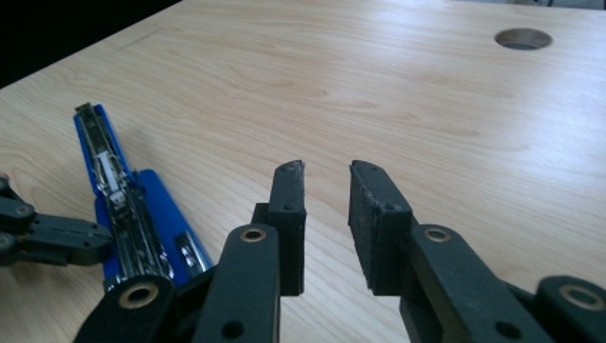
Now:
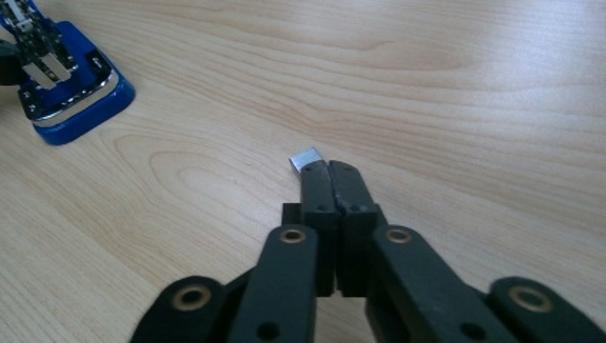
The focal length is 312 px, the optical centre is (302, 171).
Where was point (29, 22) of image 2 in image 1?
[122, 193]
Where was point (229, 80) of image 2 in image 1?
[333, 293]
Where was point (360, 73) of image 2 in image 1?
hidden
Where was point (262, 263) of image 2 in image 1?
on the gripper
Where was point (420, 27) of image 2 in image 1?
[556, 251]
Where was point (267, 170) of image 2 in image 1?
out of view
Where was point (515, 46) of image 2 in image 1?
out of view
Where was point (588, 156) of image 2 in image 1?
out of view
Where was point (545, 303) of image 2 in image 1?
on the gripper
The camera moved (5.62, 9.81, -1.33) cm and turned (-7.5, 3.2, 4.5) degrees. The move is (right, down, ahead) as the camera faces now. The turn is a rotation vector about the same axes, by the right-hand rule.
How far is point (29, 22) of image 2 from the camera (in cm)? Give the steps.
Match in image 1: (122, 193)
Lens distortion: small
Without the rotation = (122, 193) rotated by (7.5, -3.2, -4.5) degrees = (99, 167)
Disparity in y = 167 - 22 = 145 px
Pixels from centre = 167 - 171 = -4 px
Depth = (focal length * move down - pixels from centre * move ahead) / disparity = (312 * 9.81 - (-4) * (-1.33)) / 145 = (3060.72 - 5.32) / 145 = 3055.4 / 145 = 21.1 cm
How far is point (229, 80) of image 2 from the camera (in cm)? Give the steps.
Match in image 1: (333, 293)
Lens distortion: small
Without the rotation = (333, 293) rotated by (7.5, -3.2, -4.5) degrees = (322, 246)
Disparity in y = 246 - 80 = 166 px
Pixels from centre = 246 - 171 = 75 px
Depth = (focal length * move down - pixels from centre * move ahead) / disparity = (312 * 9.81 - 75 * (-1.33)) / 166 = (3060.72 - (-99.75)) / 166 = 3160.47 / 166 = 19.0 cm
